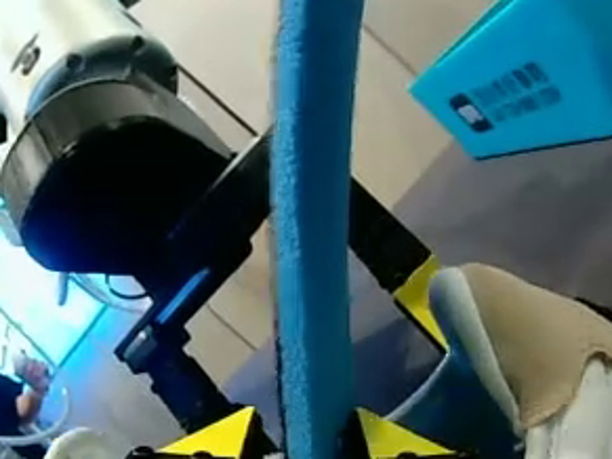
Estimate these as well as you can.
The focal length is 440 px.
Distance of the surface at (26, 106) from the lens, in centimeters? Round it.
18 centimeters
Is the surface at (600, 15) more distant from the camera than 10 centimeters? Write 1 for yes and 0 for no.
1
How far is the surface at (358, 140) from where the picture was taken, in centimeters? Round it.
170 centimeters
What's the straight distance from the surface at (211, 232) over to the surface at (600, 15), in centimeters? Round it.
31 centimeters
What is the distance between the camera and the surface at (211, 232), in centimeters? Round it.
17 centimeters
Find the distance between the surface at (34, 13) and the camera. Use centimeters. Round it.
19 centimeters
Depth of the surface at (19, 257) from the viewer, in centimeters? Round it.
170 centimeters
